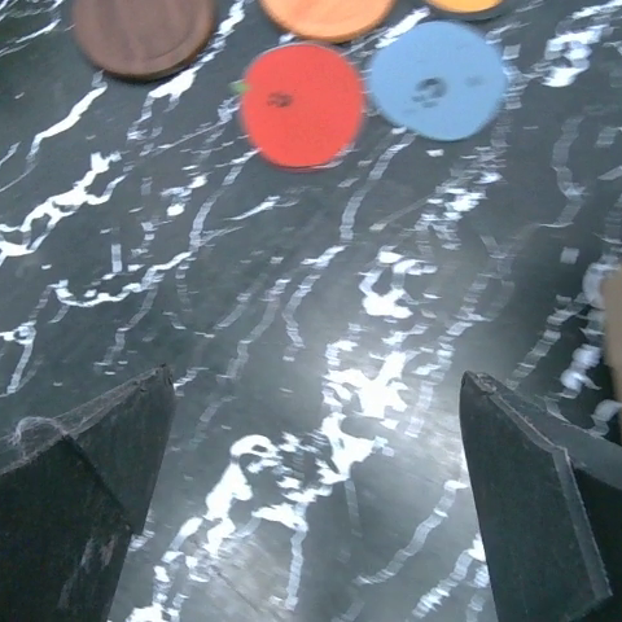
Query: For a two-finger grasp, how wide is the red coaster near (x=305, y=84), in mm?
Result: In reality, the red coaster near (x=305, y=84) is 77 mm wide.
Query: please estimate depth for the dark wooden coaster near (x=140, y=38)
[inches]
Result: In camera coordinates, the dark wooden coaster near (x=140, y=38) has a depth of 14.1 in.
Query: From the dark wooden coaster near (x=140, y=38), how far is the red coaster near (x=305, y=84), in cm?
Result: The vector from the dark wooden coaster near (x=140, y=38) to the red coaster near (x=305, y=84) has a length of 11.1 cm.
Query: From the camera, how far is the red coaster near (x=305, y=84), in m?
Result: The red coaster near (x=305, y=84) lies at roughly 0.354 m from the camera.
